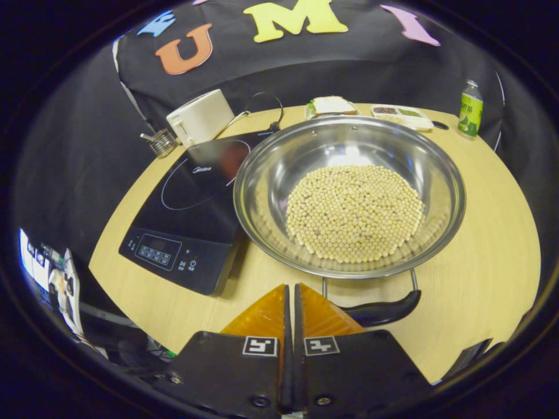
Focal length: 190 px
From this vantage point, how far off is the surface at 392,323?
Approximately 5.4in

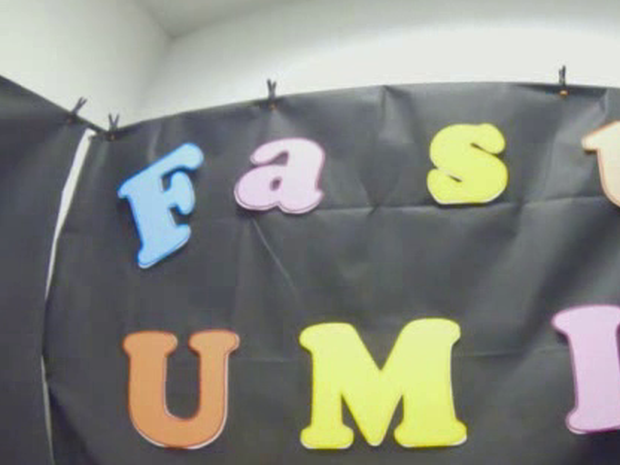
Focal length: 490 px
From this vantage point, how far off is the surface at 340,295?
Approximately 44.2in

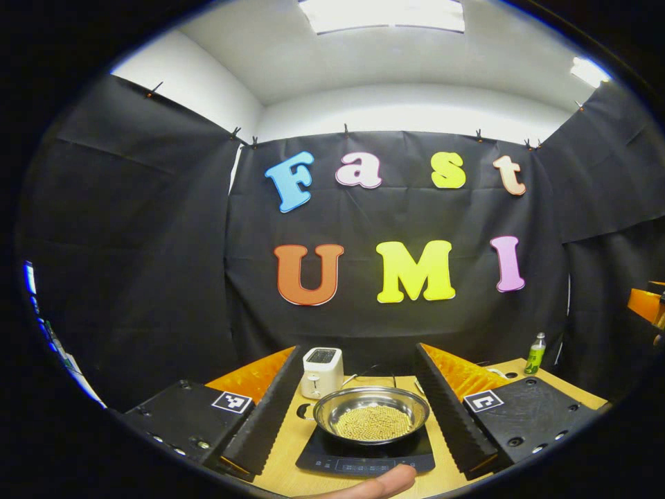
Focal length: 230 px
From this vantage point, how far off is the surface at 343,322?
Approximately 36.2in

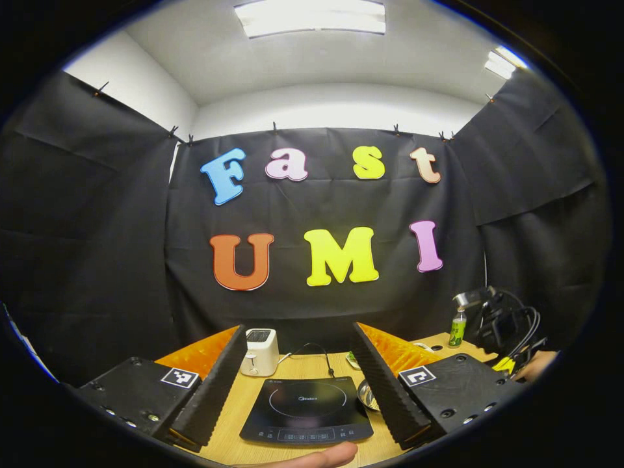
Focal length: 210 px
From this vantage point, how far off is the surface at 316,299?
Approximately 36.6in

